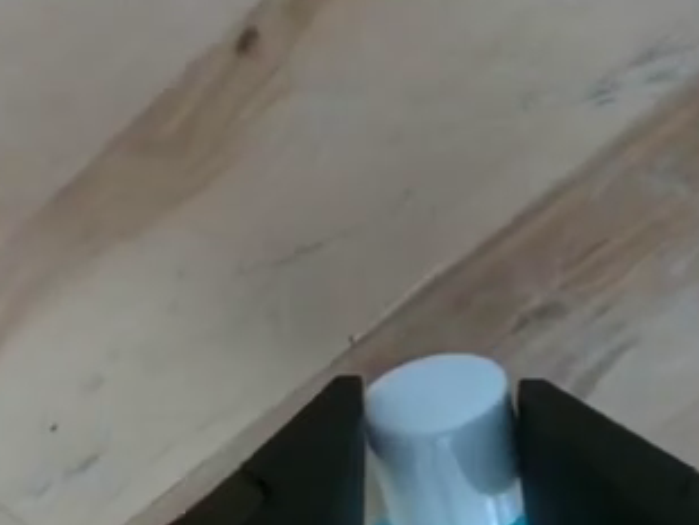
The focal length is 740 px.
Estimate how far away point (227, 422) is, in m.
0.123
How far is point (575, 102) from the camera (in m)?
0.104
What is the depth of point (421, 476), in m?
0.097
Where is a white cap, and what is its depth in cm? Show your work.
Position in the image: (439, 403)
Endpoints: (380, 459), (512, 440)
Span in pixels = sqrt((512 - 380)^2 + (459 - 440)^2) = 133 px
Real span: about 1.8 cm
Distance = focal length * real span / span in pixels = 740 * 1.8 / 133 = 10.0 cm
